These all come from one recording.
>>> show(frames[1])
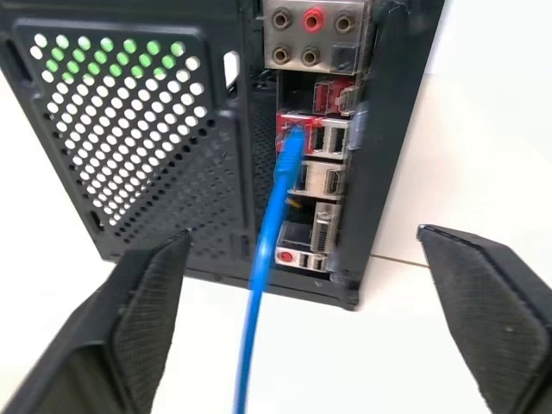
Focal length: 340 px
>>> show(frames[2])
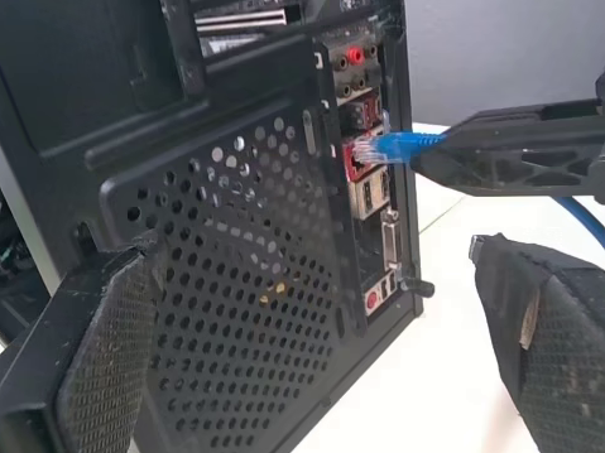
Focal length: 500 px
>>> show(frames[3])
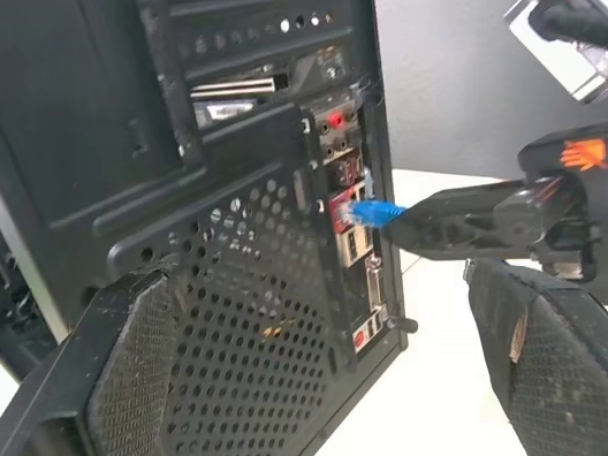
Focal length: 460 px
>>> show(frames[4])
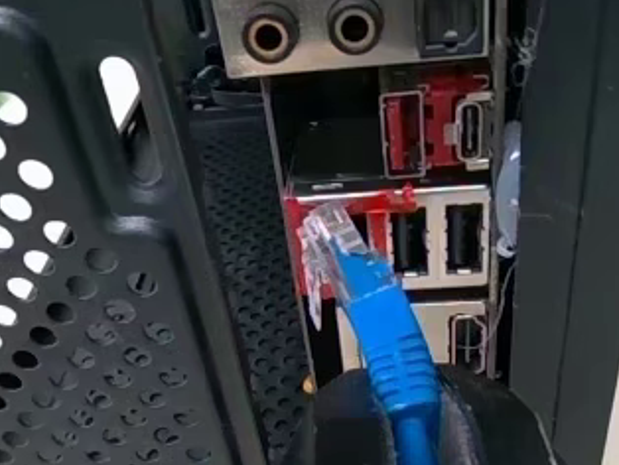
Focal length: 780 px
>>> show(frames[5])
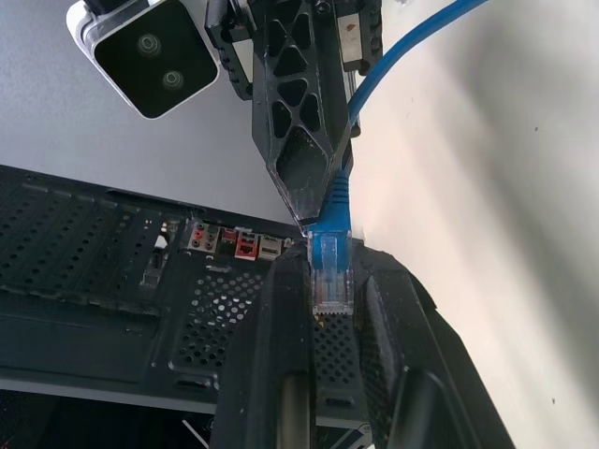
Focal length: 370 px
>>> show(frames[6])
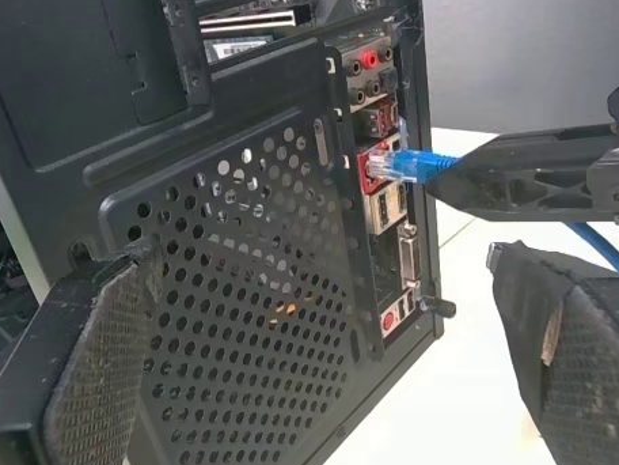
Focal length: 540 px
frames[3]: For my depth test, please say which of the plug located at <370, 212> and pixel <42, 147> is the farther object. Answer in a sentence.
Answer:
That would be the plug located at <370, 212>.
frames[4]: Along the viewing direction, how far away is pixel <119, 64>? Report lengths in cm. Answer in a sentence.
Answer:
That's 11.2 centimeters.
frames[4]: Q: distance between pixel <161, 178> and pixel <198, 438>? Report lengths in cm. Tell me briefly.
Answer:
5.7 centimeters
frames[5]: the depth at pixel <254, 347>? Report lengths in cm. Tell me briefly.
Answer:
Maybe 6.4 centimeters.
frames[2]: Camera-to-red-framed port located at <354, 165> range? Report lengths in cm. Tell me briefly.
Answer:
24.2 centimeters from the camera.
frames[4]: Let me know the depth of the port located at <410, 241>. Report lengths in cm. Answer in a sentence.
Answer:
That's 12.7 centimeters.
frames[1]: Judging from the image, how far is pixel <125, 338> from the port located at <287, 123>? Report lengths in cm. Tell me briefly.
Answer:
About 11.5 centimeters apart.
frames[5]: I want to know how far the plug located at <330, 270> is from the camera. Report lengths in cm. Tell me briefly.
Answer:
Depth: 9.0 centimeters.
